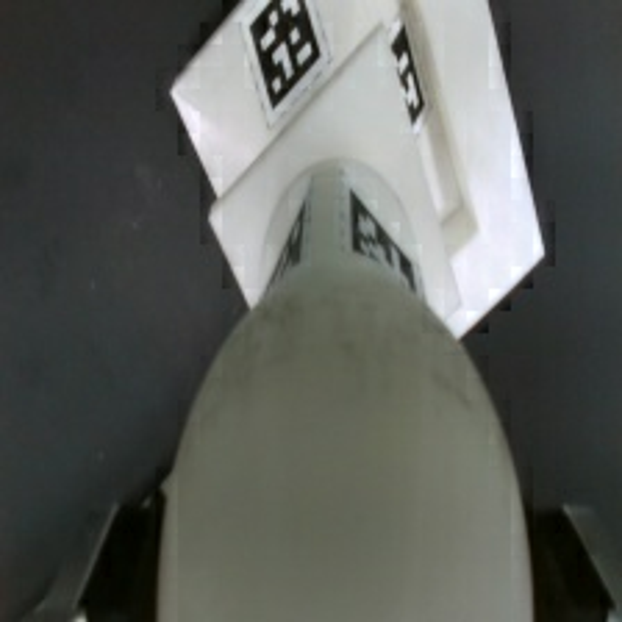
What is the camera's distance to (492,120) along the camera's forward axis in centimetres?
15.8

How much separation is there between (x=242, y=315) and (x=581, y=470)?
182mm

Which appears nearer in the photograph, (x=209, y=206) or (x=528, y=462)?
(x=209, y=206)

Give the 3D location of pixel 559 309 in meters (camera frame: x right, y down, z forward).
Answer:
(0.116, 0.001, 0.209)

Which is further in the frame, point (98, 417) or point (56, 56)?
point (98, 417)

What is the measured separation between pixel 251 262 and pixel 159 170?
77mm

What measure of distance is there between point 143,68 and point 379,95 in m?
0.106

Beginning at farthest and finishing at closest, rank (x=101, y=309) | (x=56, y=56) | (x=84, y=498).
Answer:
(x=84, y=498), (x=101, y=309), (x=56, y=56)

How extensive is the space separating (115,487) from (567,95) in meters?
0.236

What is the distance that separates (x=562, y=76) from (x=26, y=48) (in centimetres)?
21.9

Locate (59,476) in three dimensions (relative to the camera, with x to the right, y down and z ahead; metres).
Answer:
(-0.129, 0.048, 0.223)

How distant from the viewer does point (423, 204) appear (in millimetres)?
131

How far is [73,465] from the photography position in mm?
222

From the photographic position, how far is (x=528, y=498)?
234 millimetres

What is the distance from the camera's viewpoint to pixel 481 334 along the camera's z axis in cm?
21.1

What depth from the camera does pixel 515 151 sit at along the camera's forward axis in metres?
0.161

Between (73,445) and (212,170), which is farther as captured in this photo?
(73,445)

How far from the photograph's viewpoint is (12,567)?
235 mm

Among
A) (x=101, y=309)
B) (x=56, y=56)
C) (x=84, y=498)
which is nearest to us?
(x=56, y=56)

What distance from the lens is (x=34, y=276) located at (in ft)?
0.651

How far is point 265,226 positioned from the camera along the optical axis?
131mm

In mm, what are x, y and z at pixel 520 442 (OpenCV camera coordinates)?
(105, 40, 226)

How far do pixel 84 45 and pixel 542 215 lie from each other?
7.83 inches
